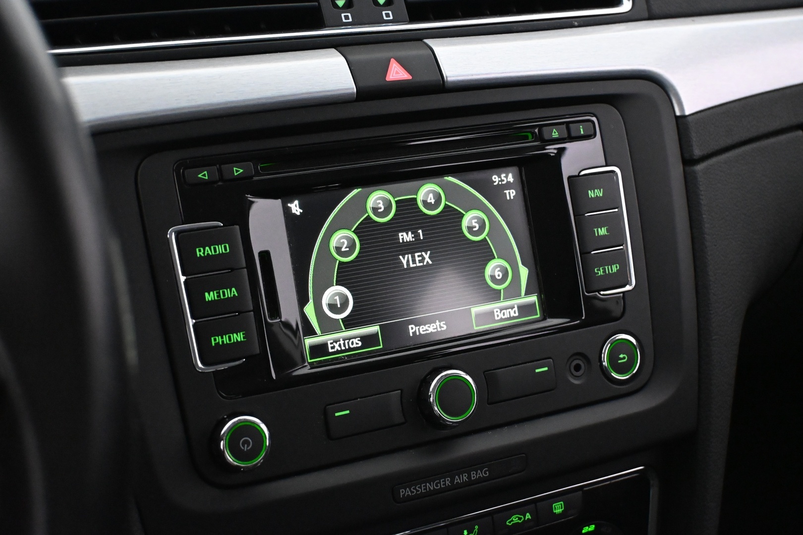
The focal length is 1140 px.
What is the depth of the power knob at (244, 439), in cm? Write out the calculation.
Endpoints: (243, 415), (243, 469)
Actual span ≈ 2.1 cm
Apparent span = 469 - 415 = 54 px
Depth = focal length · actual span / apparent span = 1140 · 2.1 / 54 = 44.3 cm
